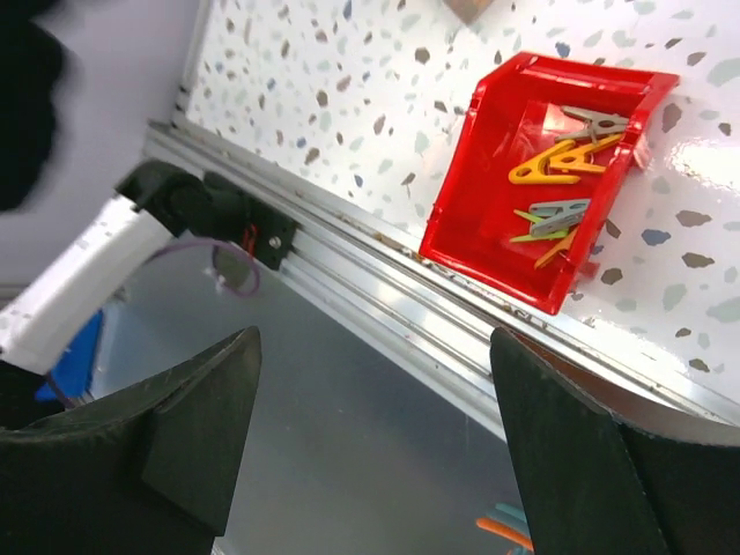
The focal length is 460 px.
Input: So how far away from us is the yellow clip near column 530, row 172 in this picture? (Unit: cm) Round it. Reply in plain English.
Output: Around 38 cm.
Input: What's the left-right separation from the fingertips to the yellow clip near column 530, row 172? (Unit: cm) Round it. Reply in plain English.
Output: It comes to 13 cm right.
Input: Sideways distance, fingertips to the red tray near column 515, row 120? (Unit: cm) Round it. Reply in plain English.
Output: 12 cm right or so.
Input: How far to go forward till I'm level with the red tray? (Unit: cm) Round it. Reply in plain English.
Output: 27 cm forward.
